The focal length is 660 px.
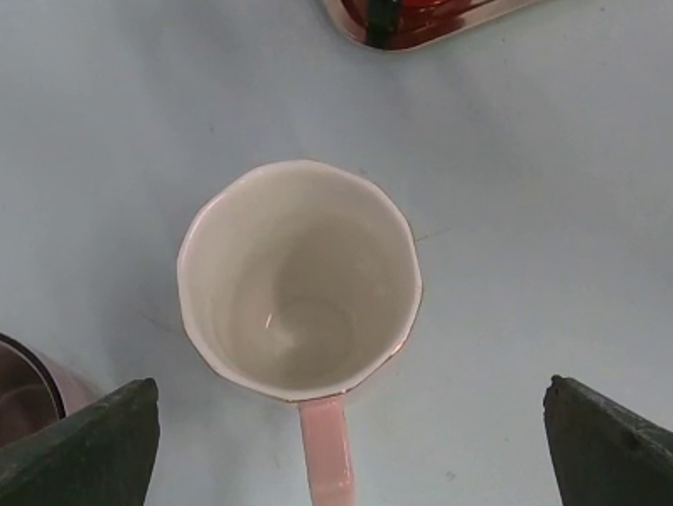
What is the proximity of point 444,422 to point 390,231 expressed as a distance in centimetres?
12.6

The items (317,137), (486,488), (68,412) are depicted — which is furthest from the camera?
(317,137)

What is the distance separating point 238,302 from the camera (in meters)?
0.28

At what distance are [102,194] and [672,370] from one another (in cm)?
30.8

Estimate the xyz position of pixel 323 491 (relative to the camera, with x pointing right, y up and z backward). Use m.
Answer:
(-0.004, -0.079, -0.212)

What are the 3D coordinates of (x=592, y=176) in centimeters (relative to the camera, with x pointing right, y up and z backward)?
(14.0, 4.2, -36.0)

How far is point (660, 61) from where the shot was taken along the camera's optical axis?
0.39m

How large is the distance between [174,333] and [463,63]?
219 mm

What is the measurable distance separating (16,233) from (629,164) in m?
0.33

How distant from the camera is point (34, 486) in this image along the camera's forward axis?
9.2 cm

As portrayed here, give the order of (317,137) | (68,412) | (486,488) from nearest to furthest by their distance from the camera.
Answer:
1. (68,412)
2. (486,488)
3. (317,137)

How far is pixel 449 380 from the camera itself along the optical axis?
0.32 m

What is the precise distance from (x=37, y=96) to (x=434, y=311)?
245 mm

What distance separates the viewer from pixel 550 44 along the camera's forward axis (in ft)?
1.28

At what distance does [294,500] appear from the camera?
11.86 inches

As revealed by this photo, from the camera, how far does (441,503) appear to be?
30.1 centimetres

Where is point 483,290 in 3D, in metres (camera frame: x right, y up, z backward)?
(0.076, -0.020, -0.337)

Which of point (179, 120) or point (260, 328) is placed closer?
point (260, 328)

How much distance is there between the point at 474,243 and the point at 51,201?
0.731 feet

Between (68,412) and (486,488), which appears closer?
(68,412)

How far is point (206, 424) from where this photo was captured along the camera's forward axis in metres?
0.31

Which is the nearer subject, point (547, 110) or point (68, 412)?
point (68, 412)

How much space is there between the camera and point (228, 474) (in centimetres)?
30.5
